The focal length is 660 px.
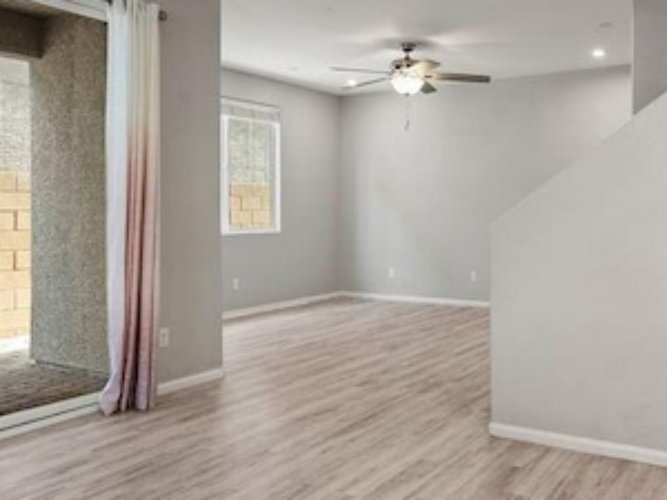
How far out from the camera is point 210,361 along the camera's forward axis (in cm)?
516

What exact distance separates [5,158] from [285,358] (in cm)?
265

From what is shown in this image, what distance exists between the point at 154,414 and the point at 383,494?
190cm

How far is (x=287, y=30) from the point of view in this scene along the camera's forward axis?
19.9 ft

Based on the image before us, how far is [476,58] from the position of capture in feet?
23.1

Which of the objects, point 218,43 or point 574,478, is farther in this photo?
point 218,43

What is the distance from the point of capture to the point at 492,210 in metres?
8.20

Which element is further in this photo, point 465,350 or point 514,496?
point 465,350

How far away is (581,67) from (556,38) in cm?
148

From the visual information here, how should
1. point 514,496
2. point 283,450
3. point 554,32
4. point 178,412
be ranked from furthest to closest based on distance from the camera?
point 554,32 → point 178,412 → point 283,450 → point 514,496

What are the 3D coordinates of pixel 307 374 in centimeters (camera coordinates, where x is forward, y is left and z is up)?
(521, 16, -93)

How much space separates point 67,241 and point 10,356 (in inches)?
30.5

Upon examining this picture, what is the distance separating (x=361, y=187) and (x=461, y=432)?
19.3 ft

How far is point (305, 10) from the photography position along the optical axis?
5.44 metres

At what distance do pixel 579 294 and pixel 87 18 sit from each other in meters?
3.53

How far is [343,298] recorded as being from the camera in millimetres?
9208

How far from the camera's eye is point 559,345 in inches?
136

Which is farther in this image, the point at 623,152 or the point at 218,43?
the point at 218,43

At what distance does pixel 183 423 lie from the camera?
13.7ft

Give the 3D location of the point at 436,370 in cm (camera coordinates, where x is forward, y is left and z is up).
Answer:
(522, -84, -93)

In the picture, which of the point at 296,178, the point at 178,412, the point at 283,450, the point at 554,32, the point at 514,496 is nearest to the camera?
the point at 514,496

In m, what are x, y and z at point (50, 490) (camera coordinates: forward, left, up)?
(3.31, 1.25, -1.07)

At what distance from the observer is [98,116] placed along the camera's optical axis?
4579 millimetres
